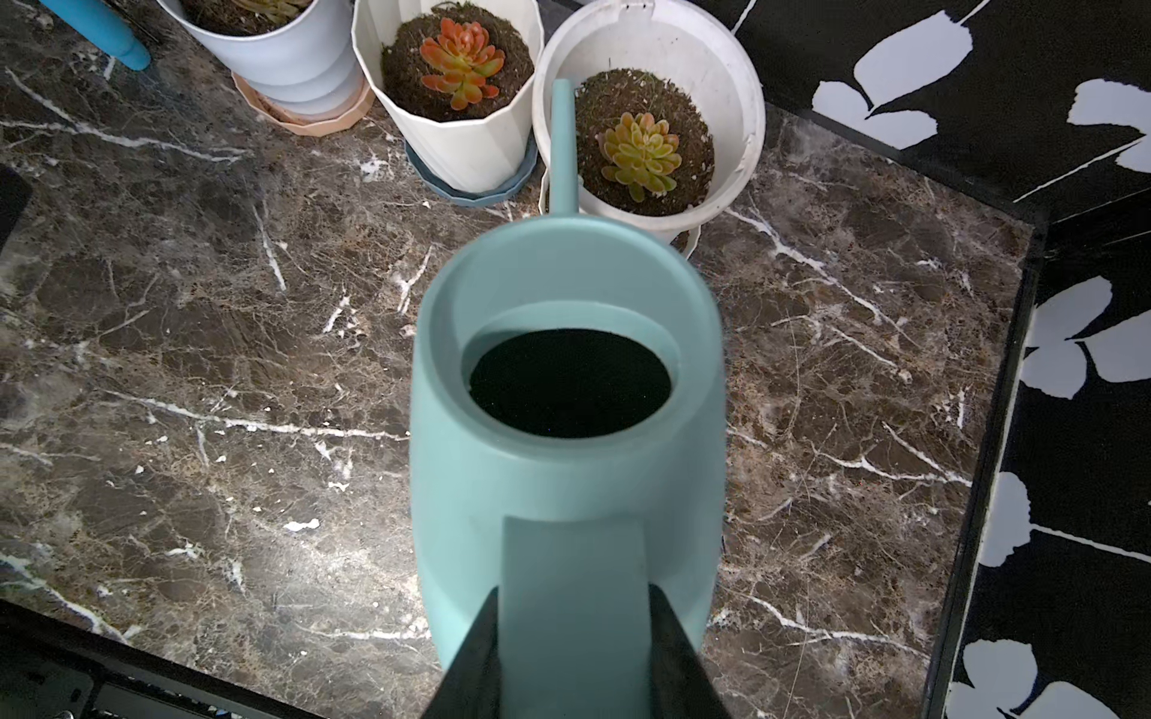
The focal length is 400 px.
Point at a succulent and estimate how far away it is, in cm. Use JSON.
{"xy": [642, 152], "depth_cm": 31.0}
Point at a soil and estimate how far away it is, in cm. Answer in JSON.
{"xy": [597, 106], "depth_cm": 33.3}
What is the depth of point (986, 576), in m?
0.47
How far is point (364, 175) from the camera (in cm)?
40.6
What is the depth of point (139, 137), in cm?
39.1
